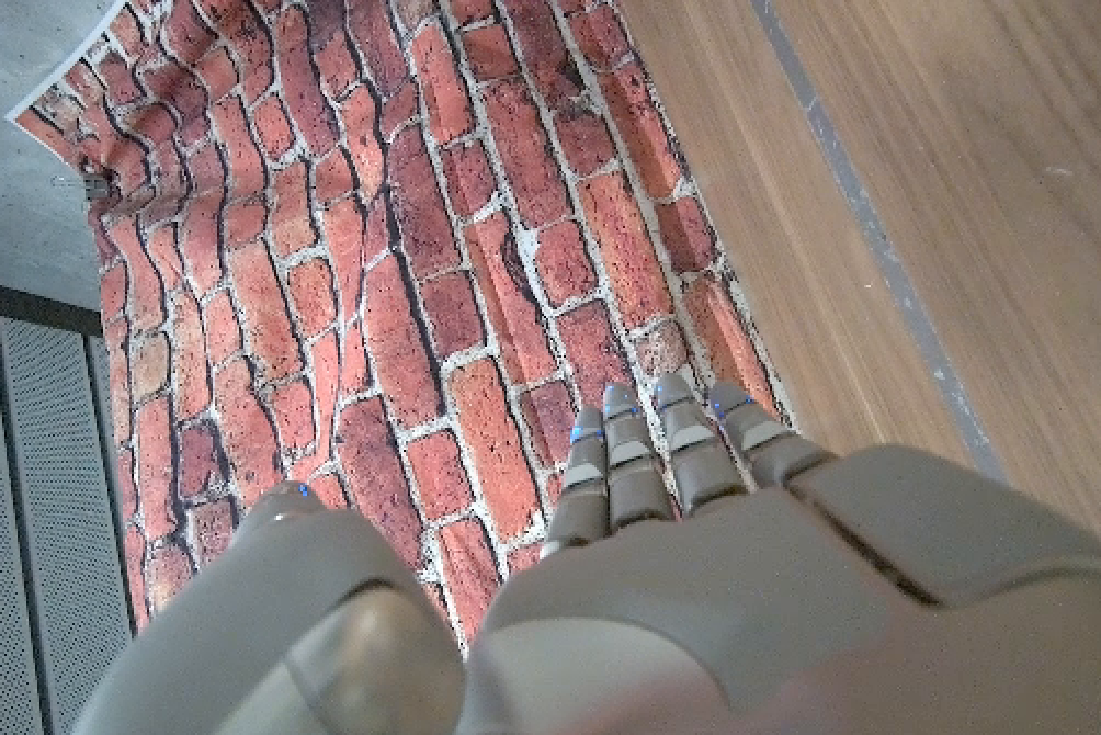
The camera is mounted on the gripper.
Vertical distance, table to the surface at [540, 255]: 7.5 in
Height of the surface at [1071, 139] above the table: 0.0 in
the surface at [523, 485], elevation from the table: 11.4 in
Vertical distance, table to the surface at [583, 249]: 5.6 in
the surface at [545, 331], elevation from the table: 8.4 in
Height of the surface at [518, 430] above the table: 10.9 in
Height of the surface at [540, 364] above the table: 9.1 in
